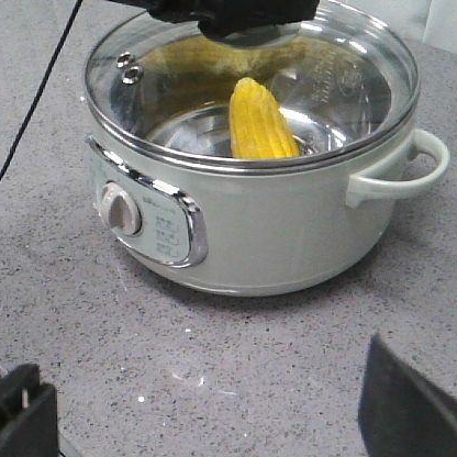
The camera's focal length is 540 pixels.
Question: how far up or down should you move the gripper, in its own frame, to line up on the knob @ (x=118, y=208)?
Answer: down: 3.1 cm

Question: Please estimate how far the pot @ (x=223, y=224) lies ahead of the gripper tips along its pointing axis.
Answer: approximately 22.9 cm

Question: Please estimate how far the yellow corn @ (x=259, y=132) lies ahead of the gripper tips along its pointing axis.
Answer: approximately 32.2 cm

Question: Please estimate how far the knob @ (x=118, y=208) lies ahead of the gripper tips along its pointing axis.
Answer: approximately 25.8 cm

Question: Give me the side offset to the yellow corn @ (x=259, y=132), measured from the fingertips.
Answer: right: 4.5 cm

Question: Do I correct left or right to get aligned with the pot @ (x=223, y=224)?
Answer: right

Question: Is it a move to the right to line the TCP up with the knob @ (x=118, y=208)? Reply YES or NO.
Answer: NO

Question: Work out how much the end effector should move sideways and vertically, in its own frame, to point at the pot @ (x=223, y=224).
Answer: right: 1.4 cm, then down: 3.4 cm

